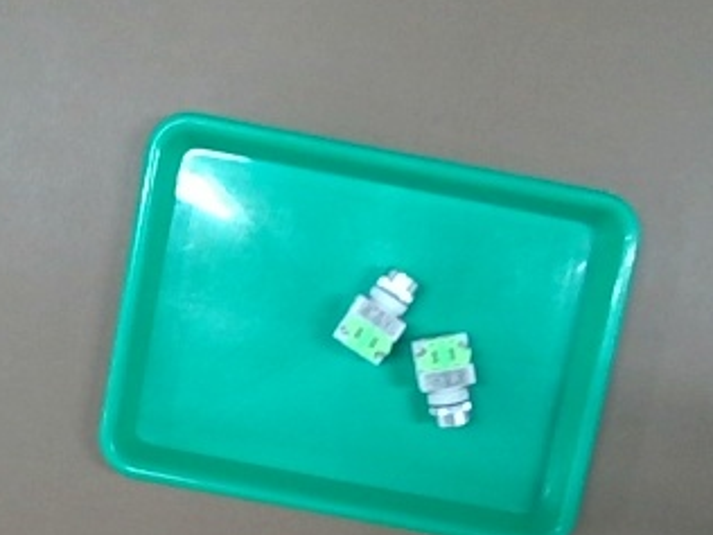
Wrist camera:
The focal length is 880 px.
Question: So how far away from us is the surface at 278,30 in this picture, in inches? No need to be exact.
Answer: That's 24 inches.

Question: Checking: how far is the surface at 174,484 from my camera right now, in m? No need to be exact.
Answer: 0.59 meters from the camera.

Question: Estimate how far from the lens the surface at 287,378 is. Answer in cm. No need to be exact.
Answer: 62 centimeters or so.

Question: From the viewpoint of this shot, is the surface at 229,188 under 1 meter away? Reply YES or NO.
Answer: YES.

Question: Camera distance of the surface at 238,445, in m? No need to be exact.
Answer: Depth: 0.62 meters.

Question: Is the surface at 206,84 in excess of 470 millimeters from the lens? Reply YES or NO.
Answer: YES.

